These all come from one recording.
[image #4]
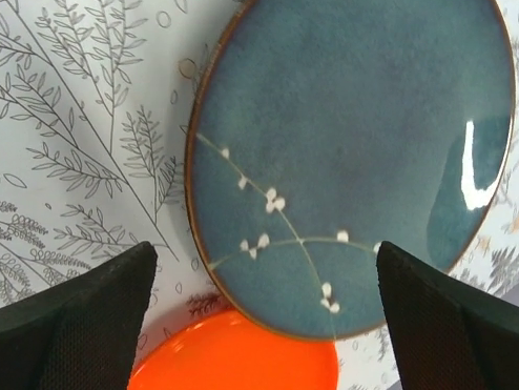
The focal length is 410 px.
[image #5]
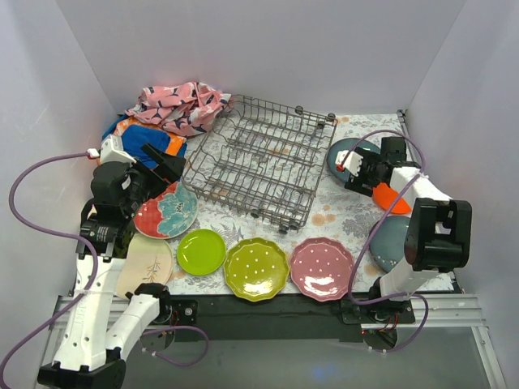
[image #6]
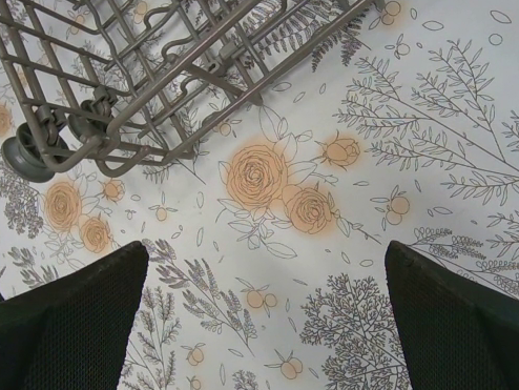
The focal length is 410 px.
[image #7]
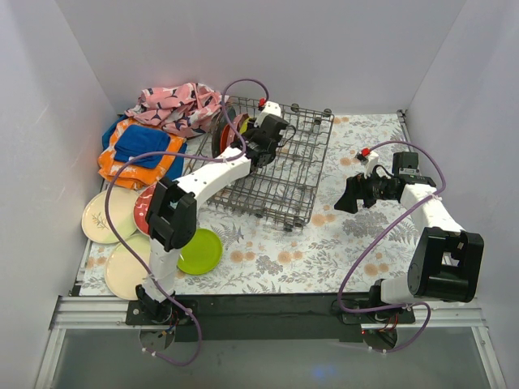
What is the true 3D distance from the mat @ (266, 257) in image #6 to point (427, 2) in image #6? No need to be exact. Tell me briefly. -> 17 centimeters
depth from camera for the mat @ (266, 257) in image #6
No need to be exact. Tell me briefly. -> About 26 centimeters from the camera.
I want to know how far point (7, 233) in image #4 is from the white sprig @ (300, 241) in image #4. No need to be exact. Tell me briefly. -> roughly 14 centimeters
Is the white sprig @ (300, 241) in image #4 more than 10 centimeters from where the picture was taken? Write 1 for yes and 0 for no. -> 1
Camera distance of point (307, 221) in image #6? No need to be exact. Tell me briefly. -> Estimated at 25 centimeters.
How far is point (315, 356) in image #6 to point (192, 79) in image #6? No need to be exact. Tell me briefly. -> About 19 centimeters apart.
